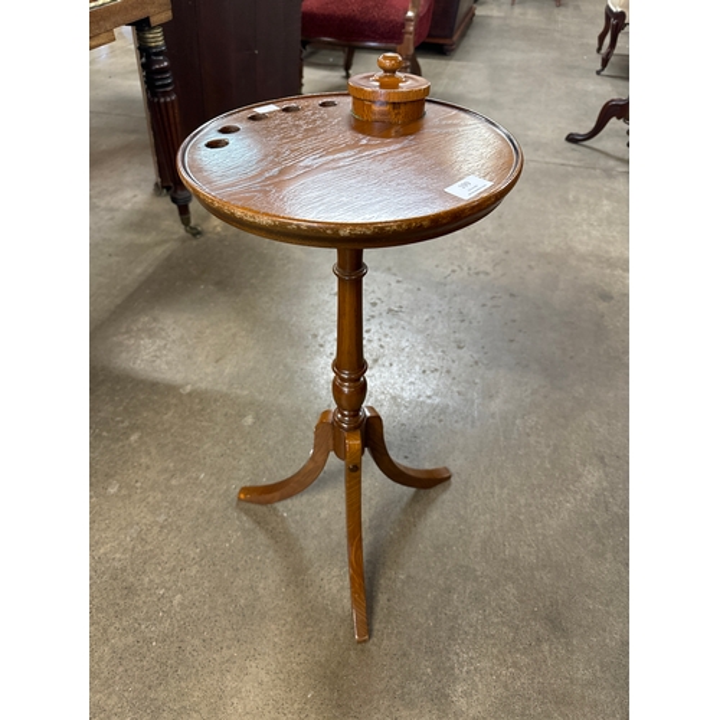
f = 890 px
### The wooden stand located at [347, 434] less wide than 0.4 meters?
Yes.

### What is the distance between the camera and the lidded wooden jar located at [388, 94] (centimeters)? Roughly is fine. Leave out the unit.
110

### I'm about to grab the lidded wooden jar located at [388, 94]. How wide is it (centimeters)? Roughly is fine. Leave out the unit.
10

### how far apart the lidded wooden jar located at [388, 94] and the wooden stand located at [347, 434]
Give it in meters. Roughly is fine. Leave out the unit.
0.45

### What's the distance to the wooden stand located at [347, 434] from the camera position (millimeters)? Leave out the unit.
1232

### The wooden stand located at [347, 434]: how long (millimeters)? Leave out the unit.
536

